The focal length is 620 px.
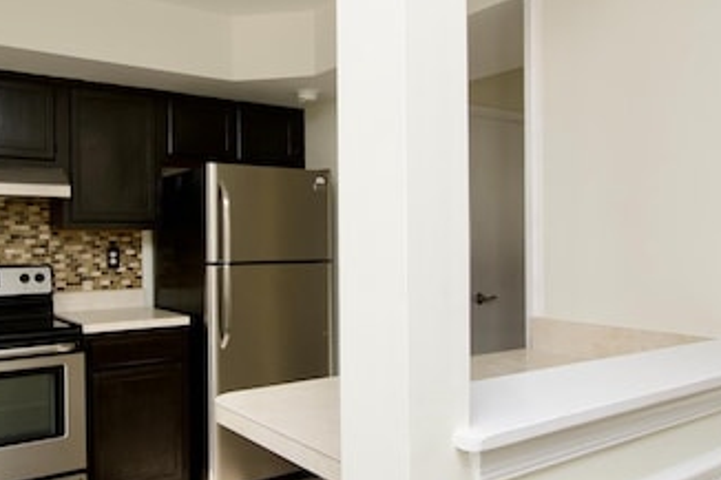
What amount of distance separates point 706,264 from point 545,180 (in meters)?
0.53

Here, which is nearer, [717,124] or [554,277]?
[717,124]

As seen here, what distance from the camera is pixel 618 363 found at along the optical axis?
122cm

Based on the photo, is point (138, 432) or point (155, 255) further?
point (155, 255)

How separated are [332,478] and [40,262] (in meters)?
2.69

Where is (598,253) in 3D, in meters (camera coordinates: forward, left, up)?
(2.01, -0.69, -0.03)

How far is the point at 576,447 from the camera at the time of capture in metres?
0.92

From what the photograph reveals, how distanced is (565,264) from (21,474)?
2.29 metres

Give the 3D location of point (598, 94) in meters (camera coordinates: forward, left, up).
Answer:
(2.01, -0.69, 0.44)

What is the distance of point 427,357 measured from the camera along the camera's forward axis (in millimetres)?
751

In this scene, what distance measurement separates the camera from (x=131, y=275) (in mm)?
3413

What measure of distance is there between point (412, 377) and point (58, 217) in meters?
2.77

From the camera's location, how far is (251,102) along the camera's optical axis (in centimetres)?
362

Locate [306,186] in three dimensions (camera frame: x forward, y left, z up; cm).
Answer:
(336, 31, 29)

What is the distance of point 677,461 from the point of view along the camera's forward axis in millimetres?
1135

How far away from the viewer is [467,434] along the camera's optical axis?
774 millimetres

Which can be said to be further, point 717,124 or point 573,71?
point 573,71

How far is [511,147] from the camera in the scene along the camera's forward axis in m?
3.79

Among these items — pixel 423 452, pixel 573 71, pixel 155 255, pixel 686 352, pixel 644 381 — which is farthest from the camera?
pixel 155 255

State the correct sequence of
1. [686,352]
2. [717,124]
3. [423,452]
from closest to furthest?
1. [423,452]
2. [686,352]
3. [717,124]

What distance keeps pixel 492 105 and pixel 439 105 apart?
121 inches

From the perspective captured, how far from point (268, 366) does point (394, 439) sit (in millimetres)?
2536

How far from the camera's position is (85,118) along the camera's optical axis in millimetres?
2948
